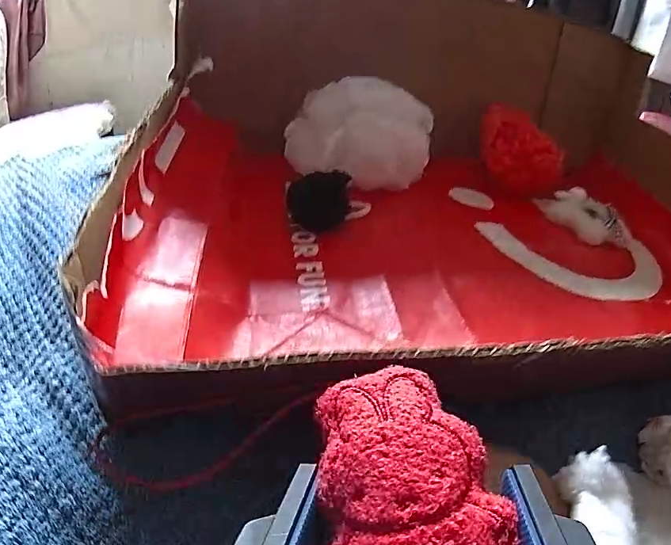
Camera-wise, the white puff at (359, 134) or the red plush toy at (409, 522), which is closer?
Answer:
That's the red plush toy.
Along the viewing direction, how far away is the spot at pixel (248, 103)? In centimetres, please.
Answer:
34.2cm.
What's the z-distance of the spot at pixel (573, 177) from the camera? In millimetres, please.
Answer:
It's roughly 394mm from the lens.
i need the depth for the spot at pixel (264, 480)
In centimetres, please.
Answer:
The depth is 14.4cm.
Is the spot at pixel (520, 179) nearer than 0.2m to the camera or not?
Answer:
no
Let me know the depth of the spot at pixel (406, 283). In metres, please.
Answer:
Roughly 0.233m.
